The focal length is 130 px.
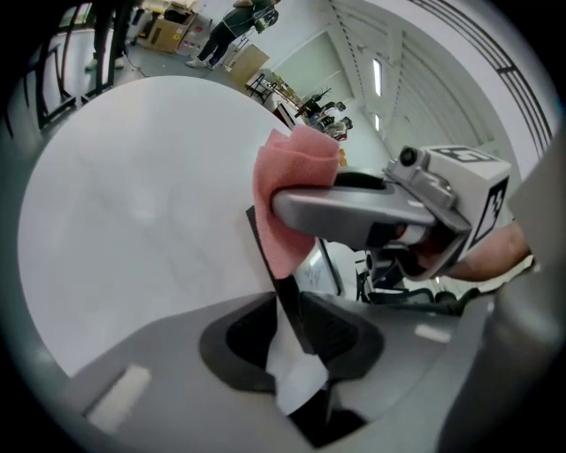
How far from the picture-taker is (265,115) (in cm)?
23.0

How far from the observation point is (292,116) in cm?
124.5

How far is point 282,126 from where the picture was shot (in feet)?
0.90
